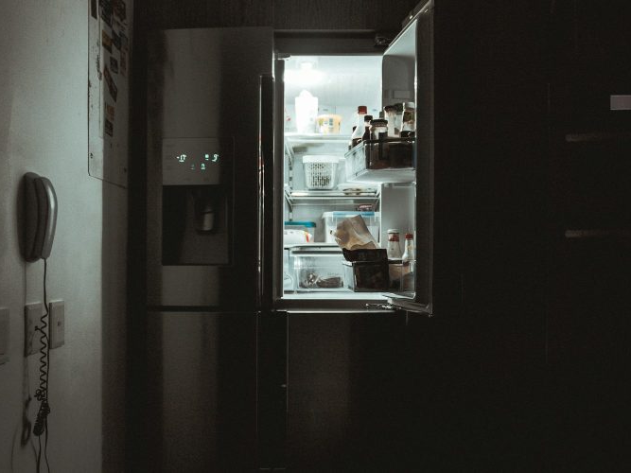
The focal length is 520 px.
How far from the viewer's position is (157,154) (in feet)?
6.23

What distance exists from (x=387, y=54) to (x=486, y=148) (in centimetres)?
65

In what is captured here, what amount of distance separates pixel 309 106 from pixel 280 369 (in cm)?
114

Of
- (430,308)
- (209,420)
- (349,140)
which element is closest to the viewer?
(430,308)

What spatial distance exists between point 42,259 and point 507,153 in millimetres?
1293

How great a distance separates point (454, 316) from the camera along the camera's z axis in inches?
56.5

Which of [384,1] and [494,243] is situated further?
[384,1]

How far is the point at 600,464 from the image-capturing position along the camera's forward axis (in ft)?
5.05

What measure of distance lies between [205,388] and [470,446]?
93cm

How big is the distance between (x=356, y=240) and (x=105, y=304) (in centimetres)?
95

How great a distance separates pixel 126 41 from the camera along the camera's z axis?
6.25 ft

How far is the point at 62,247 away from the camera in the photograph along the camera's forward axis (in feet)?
4.62

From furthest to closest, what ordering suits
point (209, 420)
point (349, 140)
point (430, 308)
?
1. point (349, 140)
2. point (209, 420)
3. point (430, 308)

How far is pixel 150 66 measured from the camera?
1.90 m

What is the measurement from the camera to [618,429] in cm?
154

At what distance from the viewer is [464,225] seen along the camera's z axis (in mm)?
1464

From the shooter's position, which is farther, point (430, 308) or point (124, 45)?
point (124, 45)

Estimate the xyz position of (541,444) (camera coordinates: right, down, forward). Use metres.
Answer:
(0.65, 0.60, 1.49)

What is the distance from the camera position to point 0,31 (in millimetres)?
1115

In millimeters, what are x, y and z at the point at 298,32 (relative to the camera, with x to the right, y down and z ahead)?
(-66, -787, 1997)

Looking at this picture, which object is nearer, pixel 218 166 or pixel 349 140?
pixel 218 166

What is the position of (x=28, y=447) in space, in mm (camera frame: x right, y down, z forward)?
(-677, 499, 1220)

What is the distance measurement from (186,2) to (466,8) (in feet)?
3.59
